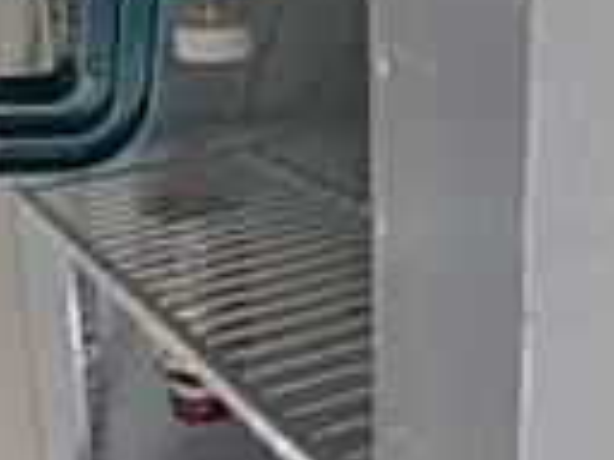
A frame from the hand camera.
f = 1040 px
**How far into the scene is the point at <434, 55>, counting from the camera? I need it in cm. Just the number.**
17.7

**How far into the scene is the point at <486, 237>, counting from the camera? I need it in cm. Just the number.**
17.9

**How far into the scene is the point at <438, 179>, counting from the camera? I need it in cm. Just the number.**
18.3

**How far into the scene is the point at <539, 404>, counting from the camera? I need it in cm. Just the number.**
18.6

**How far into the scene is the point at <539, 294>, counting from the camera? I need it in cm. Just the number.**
17.9

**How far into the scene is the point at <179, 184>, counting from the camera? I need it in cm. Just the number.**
64.9

